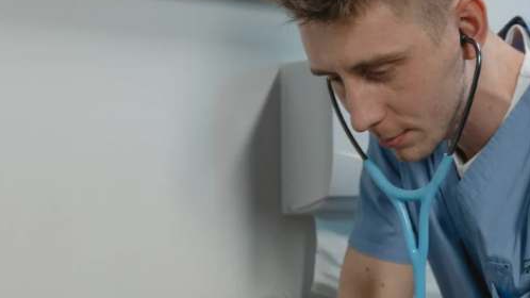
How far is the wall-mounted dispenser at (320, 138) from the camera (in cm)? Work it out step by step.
Opposite edges: (304, 59), (308, 214)
Actual size ≈ 27.3 cm
Size in the image = √((308 - 304)² + (214 - 59)²) = 155 px
Focal length ≈ 1120 px
Depth = focal length × actual size / size in the image = 1120 × 27.3 / 155 = 197.3 cm
